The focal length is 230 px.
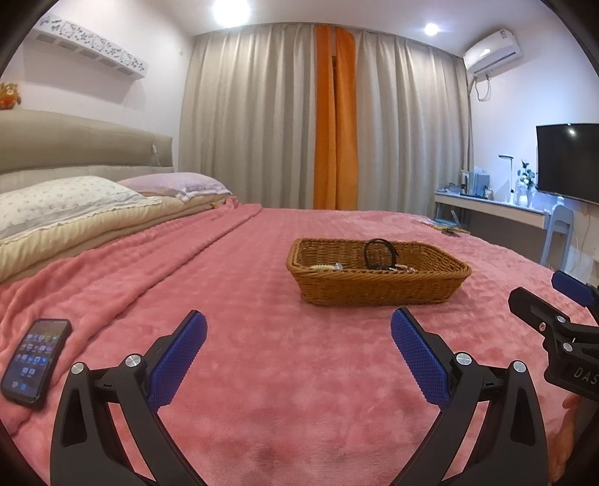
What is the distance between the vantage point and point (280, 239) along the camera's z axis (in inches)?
27.49

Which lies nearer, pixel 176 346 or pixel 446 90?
pixel 176 346

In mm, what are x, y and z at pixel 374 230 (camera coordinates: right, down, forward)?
(290, -65, 858)

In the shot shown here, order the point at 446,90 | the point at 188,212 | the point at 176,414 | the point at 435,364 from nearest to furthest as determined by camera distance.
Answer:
the point at 435,364
the point at 176,414
the point at 188,212
the point at 446,90

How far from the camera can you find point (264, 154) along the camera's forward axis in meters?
2.019

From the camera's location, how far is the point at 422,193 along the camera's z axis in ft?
6.790

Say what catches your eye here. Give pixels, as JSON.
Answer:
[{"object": "phone", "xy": [36, 360]}, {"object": "black band", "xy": [378, 254]}]

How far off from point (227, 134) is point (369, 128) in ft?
4.526

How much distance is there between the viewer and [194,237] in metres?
0.627

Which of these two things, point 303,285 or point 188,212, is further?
point 188,212

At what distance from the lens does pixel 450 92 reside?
1.767 metres

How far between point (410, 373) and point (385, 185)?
7.142 ft

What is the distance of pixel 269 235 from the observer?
747mm

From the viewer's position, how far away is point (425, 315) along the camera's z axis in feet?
0.918

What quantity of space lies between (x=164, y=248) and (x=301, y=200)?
170.5 cm

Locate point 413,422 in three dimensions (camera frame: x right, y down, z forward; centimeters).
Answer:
(9.0, 13.8, 12.5)

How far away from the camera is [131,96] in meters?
1.085

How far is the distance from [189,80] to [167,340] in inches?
108.91
